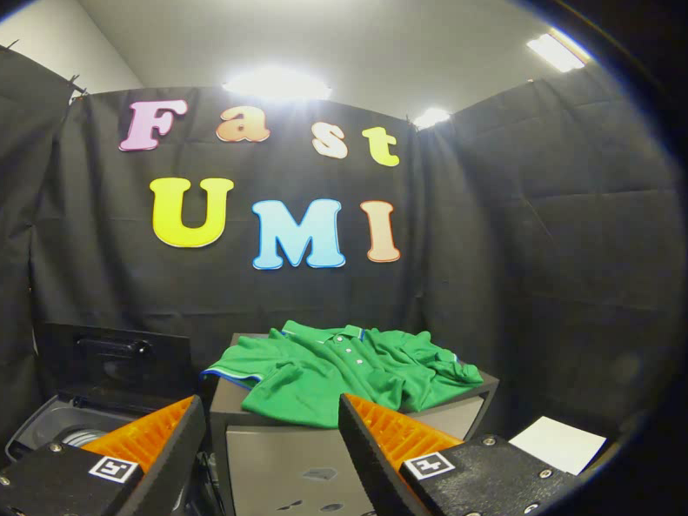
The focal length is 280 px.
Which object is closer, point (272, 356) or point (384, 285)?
point (272, 356)

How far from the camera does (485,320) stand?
40.31 inches

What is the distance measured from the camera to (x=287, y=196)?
3.627ft

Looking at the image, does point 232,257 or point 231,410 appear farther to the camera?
point 232,257

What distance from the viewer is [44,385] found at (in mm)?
450

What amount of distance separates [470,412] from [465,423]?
0.025 meters

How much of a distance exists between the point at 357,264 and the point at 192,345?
732 mm

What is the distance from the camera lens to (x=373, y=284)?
1.182 metres

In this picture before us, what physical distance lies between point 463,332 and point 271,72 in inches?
101.82

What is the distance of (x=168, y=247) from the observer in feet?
2.882

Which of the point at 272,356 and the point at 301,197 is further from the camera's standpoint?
the point at 301,197

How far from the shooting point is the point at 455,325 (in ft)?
3.623

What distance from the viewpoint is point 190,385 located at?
0.443m

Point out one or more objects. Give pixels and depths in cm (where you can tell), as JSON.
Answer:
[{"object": "green polo shirt", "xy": [339, 369], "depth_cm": 35.5}, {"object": "grey box-like cabinet", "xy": [285, 488], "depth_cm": 24.3}, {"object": "washing machine", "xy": [59, 431], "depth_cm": 23.4}, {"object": "white sheet", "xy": [559, 443]}]

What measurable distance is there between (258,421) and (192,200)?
3.172ft

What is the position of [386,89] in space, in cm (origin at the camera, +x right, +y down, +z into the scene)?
(53.1, -184.6, 226.5)

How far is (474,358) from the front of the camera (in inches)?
39.40

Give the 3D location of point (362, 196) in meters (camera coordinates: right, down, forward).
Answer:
(0.090, -0.312, 1.240)
